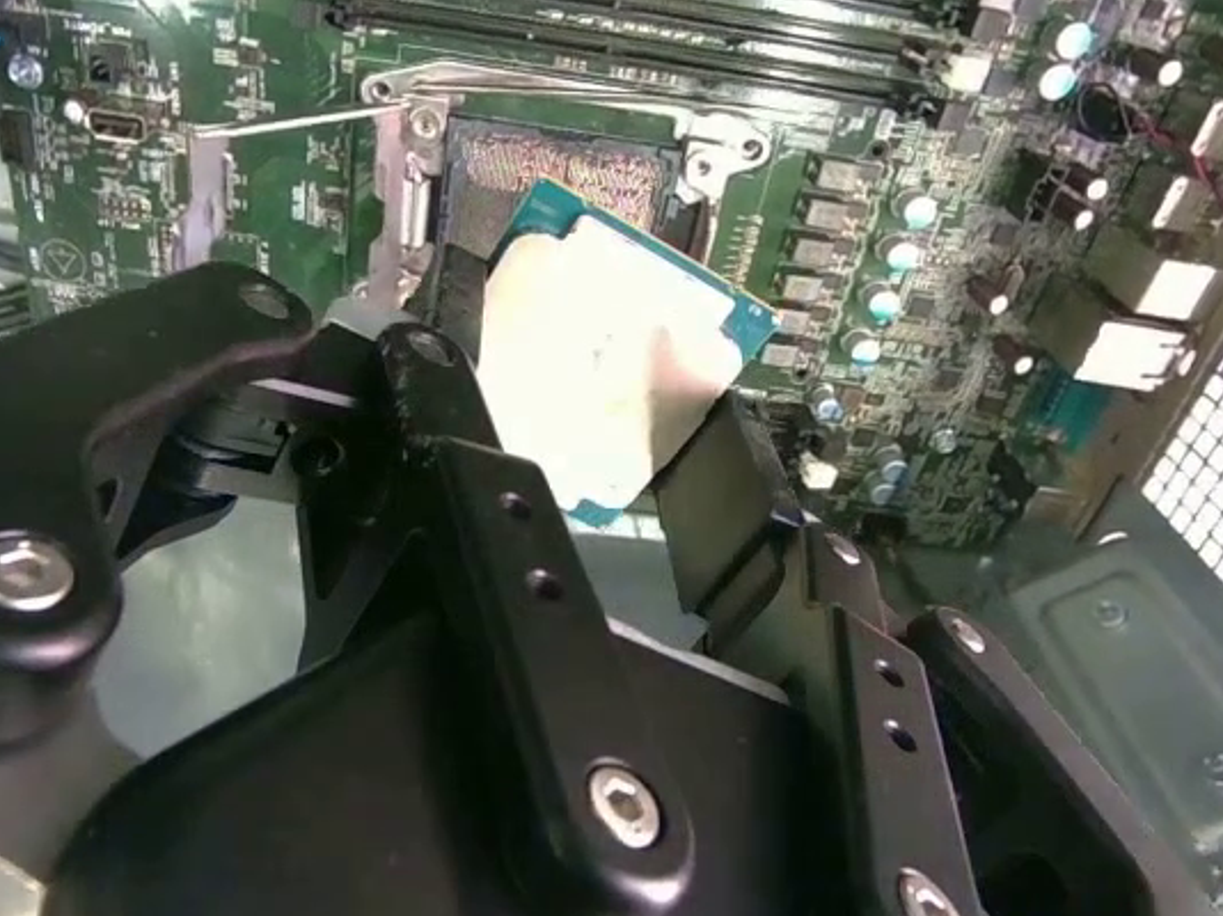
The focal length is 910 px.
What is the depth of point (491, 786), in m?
0.065
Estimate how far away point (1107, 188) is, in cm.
23.3
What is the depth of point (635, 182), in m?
0.234
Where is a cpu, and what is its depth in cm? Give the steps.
Location: (603, 374)
Edges: (484, 297), (694, 426)
Size in pixels = √((694 − 484)² + (426 − 297)²) = 246 px
Real size ≈ 4.1 cm
Distance = focal length × real size / size in pixels = 910 × 4.1 / 246 = 15.2 cm
